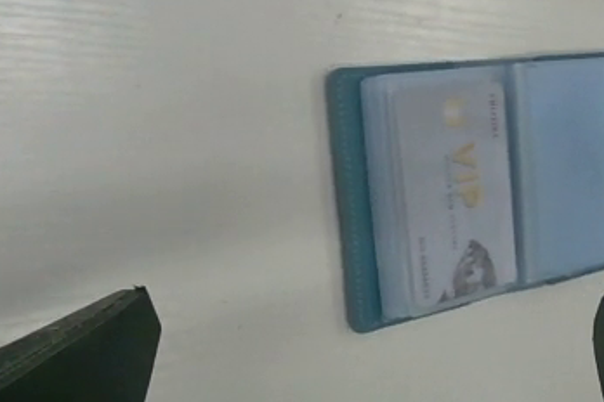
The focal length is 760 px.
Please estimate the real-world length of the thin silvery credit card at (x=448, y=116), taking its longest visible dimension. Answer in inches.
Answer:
approximately 3.5 inches
